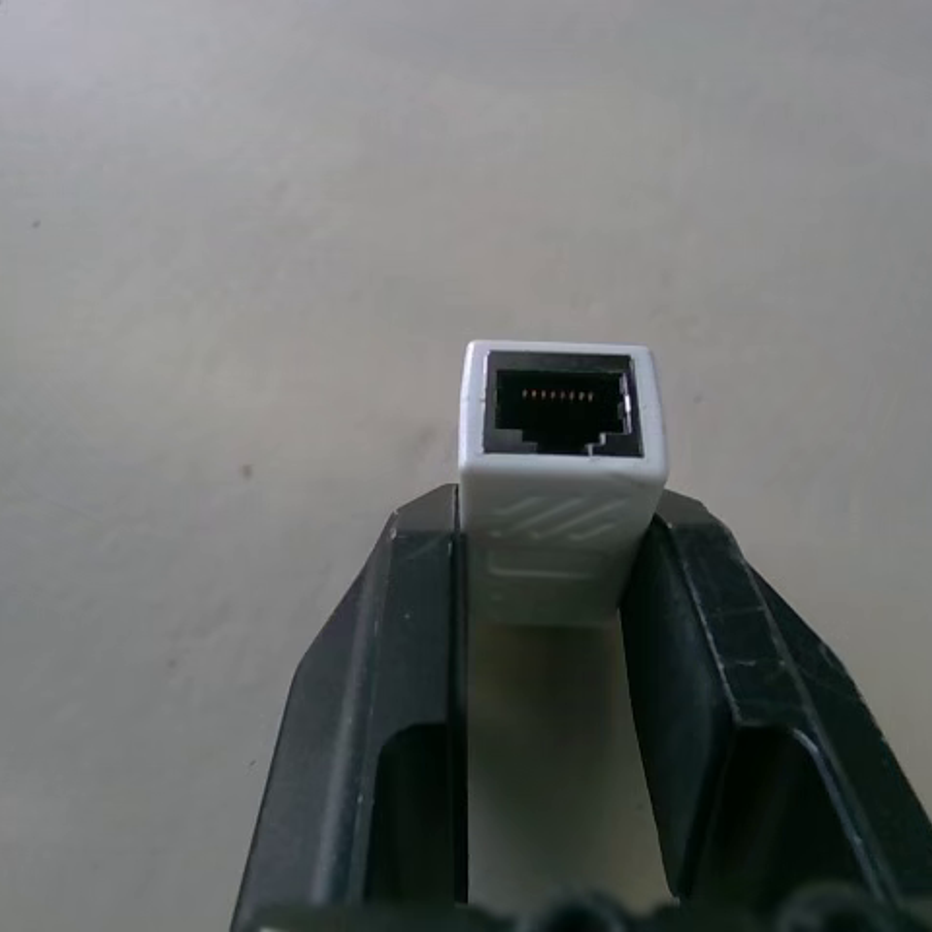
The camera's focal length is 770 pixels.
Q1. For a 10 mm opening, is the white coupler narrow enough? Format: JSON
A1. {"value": false}

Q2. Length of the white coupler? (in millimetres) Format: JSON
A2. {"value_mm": 35}

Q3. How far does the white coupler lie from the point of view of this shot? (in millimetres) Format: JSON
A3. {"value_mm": 78}

